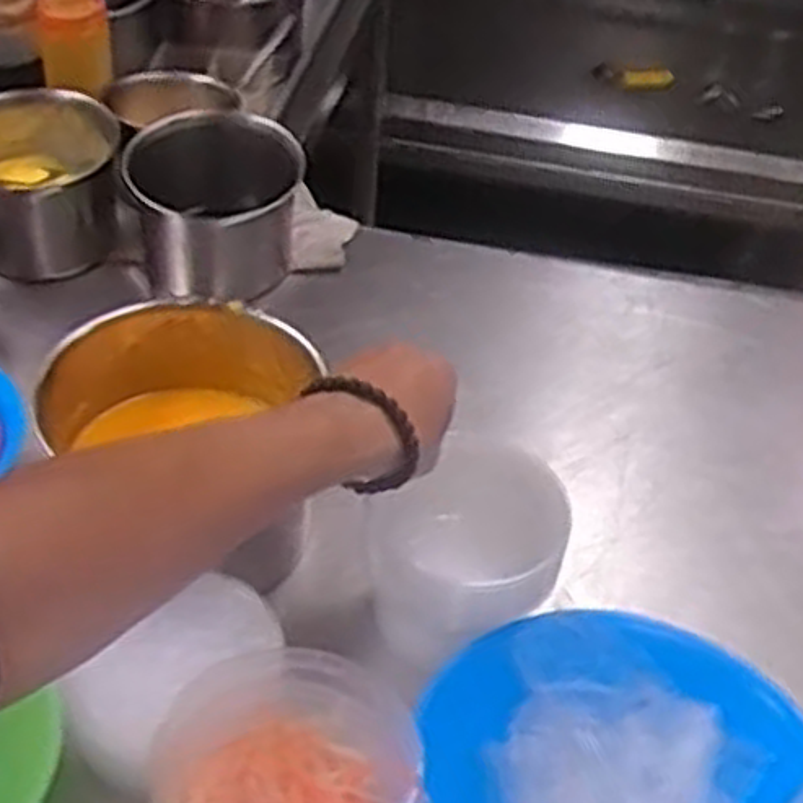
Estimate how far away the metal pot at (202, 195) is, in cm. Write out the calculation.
Opposite edges: (212, 111), (212, 298)
Real span ≈ 15.4 cm
Span in pixels = 298 − 111 = 187 px
Focal length ≈ 1180 px
Depth = focal length × real span / span in pixels = 1180 × 15.4 / 187 = 97.2 cm
